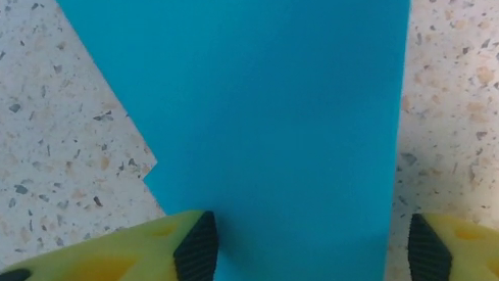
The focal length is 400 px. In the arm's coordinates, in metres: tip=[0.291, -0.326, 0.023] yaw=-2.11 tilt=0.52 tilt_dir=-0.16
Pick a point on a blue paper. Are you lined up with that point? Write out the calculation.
Blue paper: at (246, 43)
Going straight down, the gripper lands at: (321, 216)
Error right in the image: about -0.021 m
Error up in the image: about 0.046 m
Image right, in the arm's axes = (cos(yaw), sin(yaw)) = (cos(-2.11), sin(-2.11)) = (-0.513, -0.858)
Image up, in the arm's axes = (-sin(yaw), cos(yaw)) = (0.858, -0.513)
Move = error right * image right + error up * image up = -0.021 * (-0.513, -0.858) + 0.046 * (0.858, -0.513) = (0.050, -0.006) m
New position = tip + move = (0.291, -0.326) + (0.050, -0.006) = (0.341, -0.332) m
Length of the move = sqrt(0.050^2 + (-0.006)^2) = 0.050 m
Lined up (within 0.02 m)? 0.050 >= 0.02, so no
